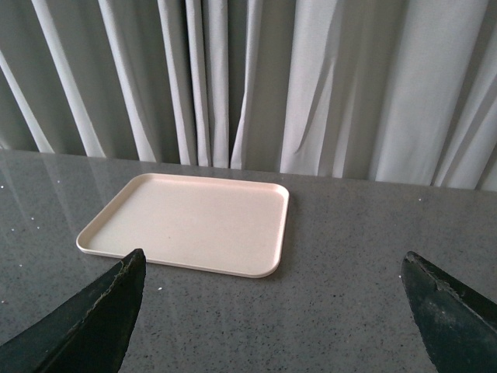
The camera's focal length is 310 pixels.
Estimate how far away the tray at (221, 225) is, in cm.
52.4
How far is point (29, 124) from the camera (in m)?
0.704
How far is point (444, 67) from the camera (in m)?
0.460
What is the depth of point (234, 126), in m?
0.613
